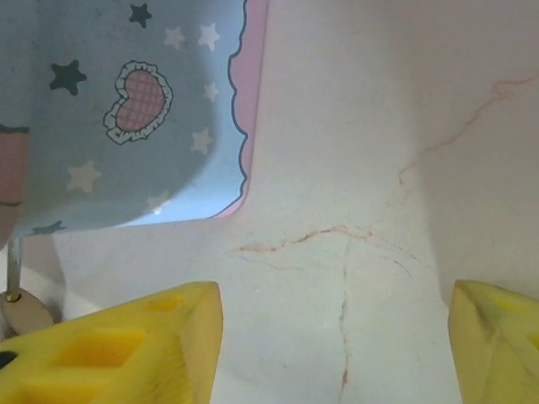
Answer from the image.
(1) With fingertips that can travel 17 centimeters in a straight line, would the gripper manage to reach the tin at column 110, row 35?
Solution: Yes.
(2) What direction should the gripper shift laterally to get closer to the padlock at column 22, row 311?
Solution: Left.
(3) In camera depth, does carrying the tin at column 110, row 35 to the padlock at column 22, row 311 take it farther from the lens or closer to the lens?
Solution: Farther.
(4) Which way in the image, up or down, should the robot move the padlock at column 22, row 311 to put it at the tin at column 110, row 35?
Solution: Up.
